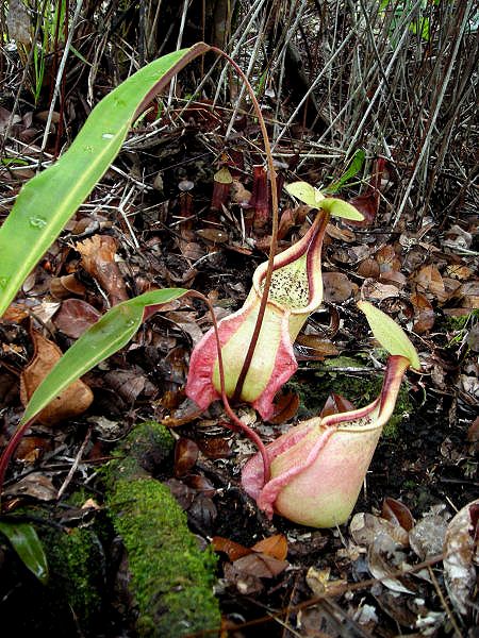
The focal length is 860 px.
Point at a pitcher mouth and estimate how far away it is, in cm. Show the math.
Position in the image: (297, 272)
Edge pixels: (279, 308), (326, 213)
Size in pixels = sqrt((326 - 279)^2 + (308 - 213)^2) = 106 px
Physical size ≈ 9.3 cm
Distance = focal length * physical size / size in pixels = 860 * 9.3 / 106 = 75.5 cm
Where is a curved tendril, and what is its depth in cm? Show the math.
Position in the image: (225, 397)
Edge pixels: (193, 290), (265, 480)
Size in pixels = sqrt((265 - 193)^2 + (480 - 290)^2) = 203 px
Physical size ≈ 14.9 cm
Distance = focal length * physical size / size in pixels = 860 * 14.9 / 203 = 63.1 cm
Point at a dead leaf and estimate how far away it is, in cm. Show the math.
Position in the image: (40, 371)
Edge pixels: (31, 331), (70, 417)
Size in pixels = sqrt((70 - 31)^2 + (417 - 331)^2) = 94 px
Physical size ≈ 7.1 cm
Distance = focal length * physical size / size in pixels = 860 * 7.1 / 94 = 65.0 cm
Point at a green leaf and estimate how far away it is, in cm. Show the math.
Position in the image: (97, 346)
Edge pixels: (20, 422), (184, 288)
Size in pixels = sqrt((184 - 20)^2 + (422 - 288)^2) = 212 px
Physical size ≈ 13.9 cm
Distance = focal length * physical size / size in pixels = 860 * 13.9 / 212 = 56.4 cm
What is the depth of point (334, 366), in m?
0.792
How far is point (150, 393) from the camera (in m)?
0.713
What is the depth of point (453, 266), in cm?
99.4
